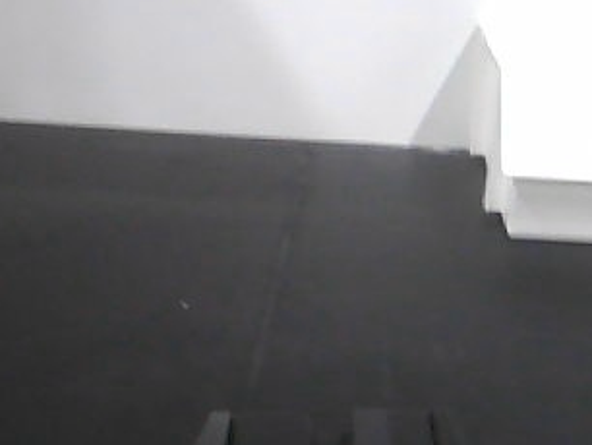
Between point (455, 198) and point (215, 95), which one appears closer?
point (455, 198)

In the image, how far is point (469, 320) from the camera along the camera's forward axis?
1.826ft

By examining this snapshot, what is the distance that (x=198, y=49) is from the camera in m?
0.86

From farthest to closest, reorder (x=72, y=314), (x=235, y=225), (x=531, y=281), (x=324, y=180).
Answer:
(x=324, y=180)
(x=235, y=225)
(x=531, y=281)
(x=72, y=314)

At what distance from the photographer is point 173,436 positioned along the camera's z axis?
1.459 feet

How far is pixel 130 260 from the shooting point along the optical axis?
0.62 meters

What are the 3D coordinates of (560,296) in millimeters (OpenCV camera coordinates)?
(164, 46, 587)

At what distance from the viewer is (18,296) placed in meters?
0.57

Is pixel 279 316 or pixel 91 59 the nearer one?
pixel 279 316

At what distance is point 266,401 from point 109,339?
0.344ft

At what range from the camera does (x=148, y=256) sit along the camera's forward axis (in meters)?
0.63

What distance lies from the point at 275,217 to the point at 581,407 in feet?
0.95

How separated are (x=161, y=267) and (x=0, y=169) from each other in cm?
23.2

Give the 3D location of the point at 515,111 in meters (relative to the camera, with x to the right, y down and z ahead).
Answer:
(0.150, -0.076, 0.650)

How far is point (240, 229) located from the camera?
675mm

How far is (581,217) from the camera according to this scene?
0.66m

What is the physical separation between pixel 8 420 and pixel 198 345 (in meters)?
0.11

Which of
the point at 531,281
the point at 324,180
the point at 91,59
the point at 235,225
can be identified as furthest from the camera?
the point at 91,59

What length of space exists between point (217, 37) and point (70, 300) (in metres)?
0.36

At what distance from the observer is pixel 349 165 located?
2.658 feet

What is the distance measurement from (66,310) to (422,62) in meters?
0.42

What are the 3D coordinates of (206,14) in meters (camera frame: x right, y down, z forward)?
(-0.079, -0.182, 0.847)
